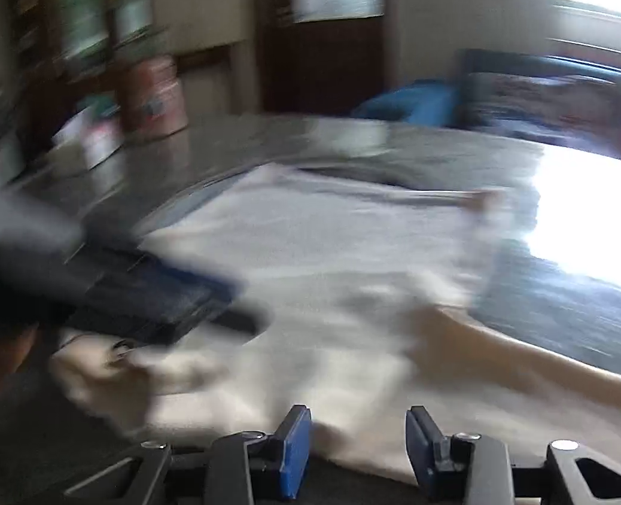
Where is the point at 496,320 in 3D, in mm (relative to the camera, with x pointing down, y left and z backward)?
(38, -108, -240)

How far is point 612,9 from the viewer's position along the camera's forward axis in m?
1.855

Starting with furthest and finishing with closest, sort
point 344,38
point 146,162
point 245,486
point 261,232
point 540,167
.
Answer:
point 344,38 → point 146,162 → point 540,167 → point 261,232 → point 245,486

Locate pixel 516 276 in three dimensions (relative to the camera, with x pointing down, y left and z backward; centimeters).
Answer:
(1.4, -13.8, -27.6)

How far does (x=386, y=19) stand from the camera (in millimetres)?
1912

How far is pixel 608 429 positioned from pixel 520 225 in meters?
0.206

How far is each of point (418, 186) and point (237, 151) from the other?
0.730 ft

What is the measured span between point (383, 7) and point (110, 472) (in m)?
2.223

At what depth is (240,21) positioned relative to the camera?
2240mm

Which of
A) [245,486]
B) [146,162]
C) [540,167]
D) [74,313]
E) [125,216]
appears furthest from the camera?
[146,162]

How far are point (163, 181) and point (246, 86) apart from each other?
2.291 m

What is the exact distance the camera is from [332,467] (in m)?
0.168

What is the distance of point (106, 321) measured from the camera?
0.553ft

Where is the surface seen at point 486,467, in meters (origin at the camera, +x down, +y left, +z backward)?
(0.041, -0.033, -0.073)

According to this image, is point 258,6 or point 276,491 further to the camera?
point 258,6

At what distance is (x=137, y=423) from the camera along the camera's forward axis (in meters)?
0.190

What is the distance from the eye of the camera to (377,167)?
1.470 feet

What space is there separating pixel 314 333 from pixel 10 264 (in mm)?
152

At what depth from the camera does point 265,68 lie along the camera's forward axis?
248.8 cm

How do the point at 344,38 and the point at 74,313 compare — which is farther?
the point at 344,38

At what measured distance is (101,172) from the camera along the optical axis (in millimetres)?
503

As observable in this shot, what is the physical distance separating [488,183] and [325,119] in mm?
276
